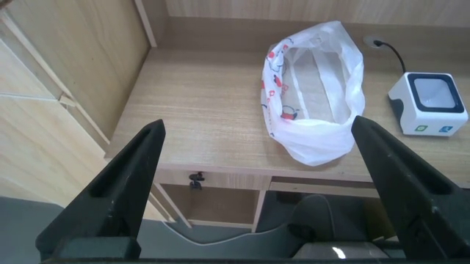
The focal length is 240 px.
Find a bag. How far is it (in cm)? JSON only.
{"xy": [316, 87], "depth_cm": 54.3}
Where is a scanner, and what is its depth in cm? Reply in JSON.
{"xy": [427, 103], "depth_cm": 44.8}
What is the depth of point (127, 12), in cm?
51.6
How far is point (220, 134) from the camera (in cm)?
47.5
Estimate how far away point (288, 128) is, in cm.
38.6
